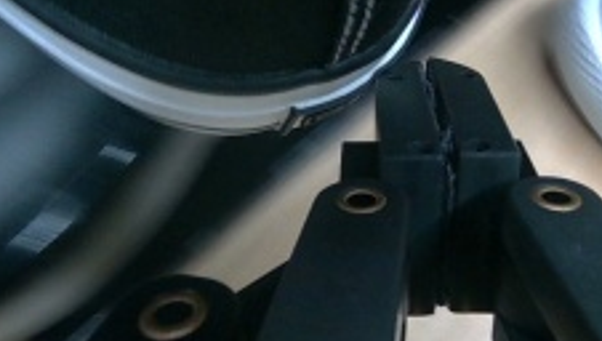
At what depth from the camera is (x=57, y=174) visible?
12.1cm

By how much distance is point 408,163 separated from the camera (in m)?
0.084

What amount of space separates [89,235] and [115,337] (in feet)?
0.192

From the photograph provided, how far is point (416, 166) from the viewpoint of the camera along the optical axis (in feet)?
0.275

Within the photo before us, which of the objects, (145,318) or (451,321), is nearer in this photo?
(145,318)

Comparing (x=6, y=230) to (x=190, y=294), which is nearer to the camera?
(x=190, y=294)

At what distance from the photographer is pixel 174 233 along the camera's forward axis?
21.4 cm

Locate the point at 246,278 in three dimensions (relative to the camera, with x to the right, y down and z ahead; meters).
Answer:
(-0.018, 0.038, 0.216)

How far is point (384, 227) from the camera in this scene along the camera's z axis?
2.90 inches

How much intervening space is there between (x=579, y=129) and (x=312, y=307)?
0.199 meters

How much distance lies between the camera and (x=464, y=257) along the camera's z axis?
88 mm

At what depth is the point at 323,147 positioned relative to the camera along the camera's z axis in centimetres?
22.5

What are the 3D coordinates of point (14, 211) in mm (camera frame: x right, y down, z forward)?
(-54, 7, 119)

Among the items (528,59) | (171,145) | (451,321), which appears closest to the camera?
(171,145)

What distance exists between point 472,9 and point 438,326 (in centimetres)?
13.1

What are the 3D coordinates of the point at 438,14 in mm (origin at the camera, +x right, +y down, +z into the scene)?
(58, -66, 235)

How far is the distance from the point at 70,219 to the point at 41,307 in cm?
1.8

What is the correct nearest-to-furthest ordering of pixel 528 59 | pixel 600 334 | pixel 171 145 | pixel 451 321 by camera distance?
pixel 600 334
pixel 171 145
pixel 451 321
pixel 528 59

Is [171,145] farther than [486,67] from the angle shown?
No

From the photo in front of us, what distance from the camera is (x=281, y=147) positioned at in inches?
8.73

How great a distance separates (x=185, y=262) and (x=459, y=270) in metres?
0.142

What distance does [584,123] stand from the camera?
0.224 metres

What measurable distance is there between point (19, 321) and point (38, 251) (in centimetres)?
1.5
